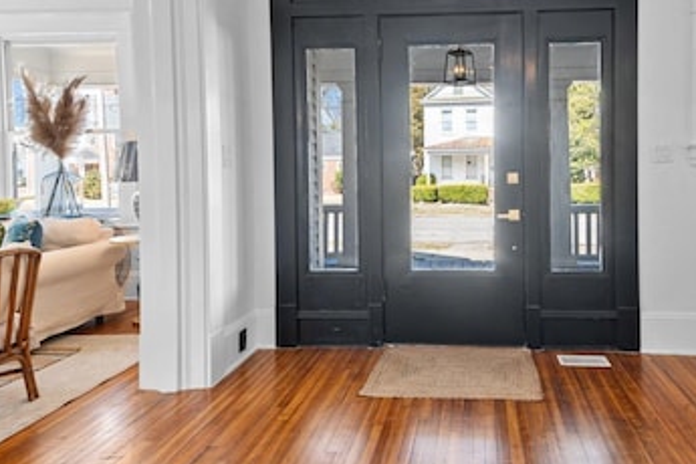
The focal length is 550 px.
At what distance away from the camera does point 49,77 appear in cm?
569

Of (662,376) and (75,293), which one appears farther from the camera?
(75,293)

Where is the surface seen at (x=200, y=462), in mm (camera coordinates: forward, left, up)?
(2508, 564, -926)

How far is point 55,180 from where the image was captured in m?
5.52

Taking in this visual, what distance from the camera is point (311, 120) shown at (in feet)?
12.3

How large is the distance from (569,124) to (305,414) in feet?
7.55

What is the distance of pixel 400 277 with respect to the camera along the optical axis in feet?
12.2

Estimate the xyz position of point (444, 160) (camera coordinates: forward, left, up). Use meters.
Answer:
(3.55, -0.66, 0.48)

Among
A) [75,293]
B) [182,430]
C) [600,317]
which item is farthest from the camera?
[75,293]

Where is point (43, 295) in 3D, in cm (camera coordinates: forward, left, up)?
(415, 196, -39)

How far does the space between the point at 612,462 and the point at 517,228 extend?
1616mm

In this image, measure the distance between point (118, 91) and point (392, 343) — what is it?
11.3ft

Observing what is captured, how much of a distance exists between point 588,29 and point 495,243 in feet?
4.96

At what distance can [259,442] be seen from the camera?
2.62m

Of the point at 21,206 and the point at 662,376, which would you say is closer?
the point at 662,376

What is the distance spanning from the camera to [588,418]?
2529mm

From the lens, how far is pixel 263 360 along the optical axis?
368 centimetres

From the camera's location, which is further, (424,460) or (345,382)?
(345,382)

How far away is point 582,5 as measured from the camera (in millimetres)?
3127

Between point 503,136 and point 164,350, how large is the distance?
7.66ft

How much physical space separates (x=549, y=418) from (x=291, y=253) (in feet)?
6.43

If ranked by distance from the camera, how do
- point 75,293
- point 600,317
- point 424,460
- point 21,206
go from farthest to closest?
point 21,206
point 75,293
point 600,317
point 424,460

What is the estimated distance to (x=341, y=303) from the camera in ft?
12.5
